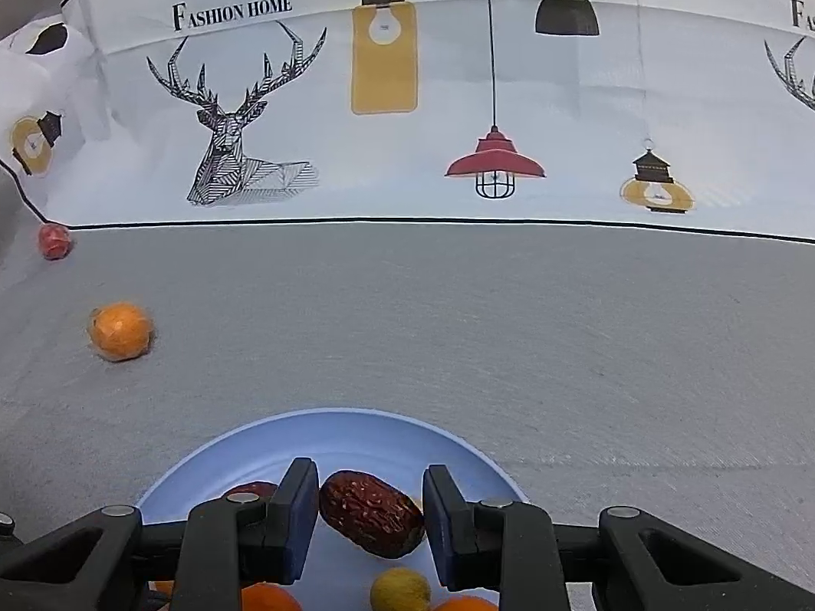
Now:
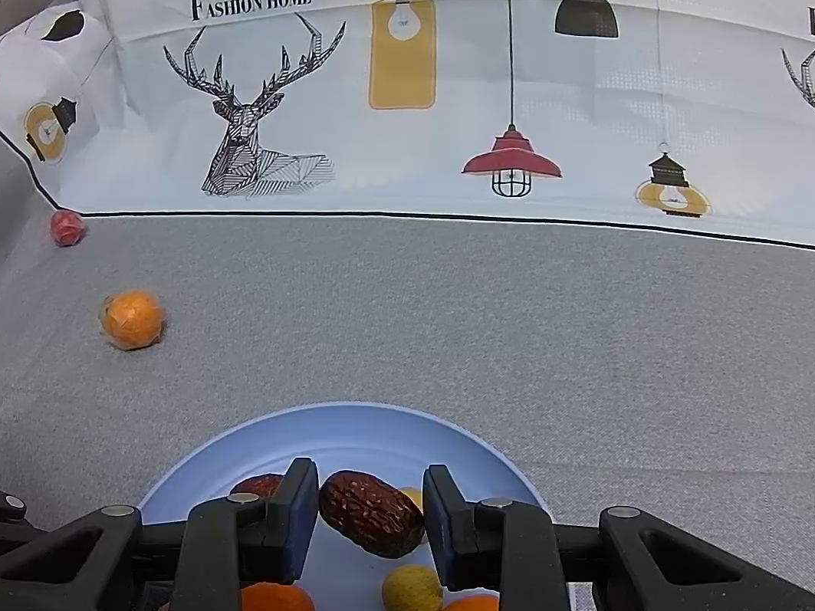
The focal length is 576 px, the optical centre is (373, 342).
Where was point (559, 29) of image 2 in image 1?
[540, 29]
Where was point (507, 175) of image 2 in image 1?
[491, 176]
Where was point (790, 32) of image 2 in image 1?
[773, 24]
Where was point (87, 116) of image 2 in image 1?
[73, 129]
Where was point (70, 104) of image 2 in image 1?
[56, 117]
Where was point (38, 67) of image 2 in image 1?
[23, 81]
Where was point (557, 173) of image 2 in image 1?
[541, 173]
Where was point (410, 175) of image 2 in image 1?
[393, 180]
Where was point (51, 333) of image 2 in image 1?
[41, 347]
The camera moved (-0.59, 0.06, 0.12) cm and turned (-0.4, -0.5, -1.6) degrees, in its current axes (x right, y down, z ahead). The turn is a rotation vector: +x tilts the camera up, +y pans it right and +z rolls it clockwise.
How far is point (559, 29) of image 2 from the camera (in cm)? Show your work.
Same point in image 1: (540, 29)
Lens distortion: too large to triangulate
Depth by eye ≈ 43.5 cm
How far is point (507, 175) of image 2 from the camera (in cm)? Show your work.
Same point in image 1: (491, 176)
Lens distortion: too large to triangulate
Depth by eye ≈ 44.9 cm
